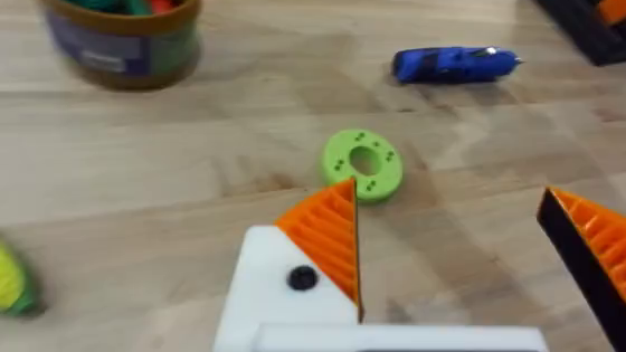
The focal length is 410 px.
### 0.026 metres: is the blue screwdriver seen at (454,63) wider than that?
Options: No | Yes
Yes

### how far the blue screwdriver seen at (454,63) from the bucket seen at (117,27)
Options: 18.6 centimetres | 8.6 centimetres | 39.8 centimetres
39.8 centimetres

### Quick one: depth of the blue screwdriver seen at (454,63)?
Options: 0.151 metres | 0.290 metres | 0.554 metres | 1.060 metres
0.554 metres

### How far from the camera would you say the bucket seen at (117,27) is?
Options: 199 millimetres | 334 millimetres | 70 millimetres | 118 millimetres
334 millimetres

